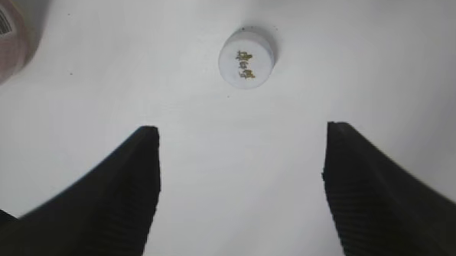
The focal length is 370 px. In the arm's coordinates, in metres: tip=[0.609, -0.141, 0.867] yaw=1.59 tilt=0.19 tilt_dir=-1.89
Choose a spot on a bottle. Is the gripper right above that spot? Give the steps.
Bottle: at (16, 37)
Where the gripper would land: (267, 68)
Error right in the image ≈ -0.136 m
Error up in the image ≈ 0.012 m
Image right, in the arm's axes = (cos(yaw), sin(yaw)) = (cos(1.59), sin(1.59)) = (-0.019, 1.000)
Image up, in the arm's axes = (-sin(yaw), cos(yaw)) = (-1.000, -0.019)
Move = error right × image right + error up × image up = -0.136 × (-0.019, 1.000) + 0.012 × (-1.000, -0.019) = (-0.009, -0.136) m
New position = tip + move = (0.609, -0.141) + (-0.009, -0.136) = (0.600, -0.277) m
Length of the move = √((-0.009)² + (-0.136)²) = 0.136 m
Lined up (within 0.02 m)? 0.136 ≥ 0.02, so no
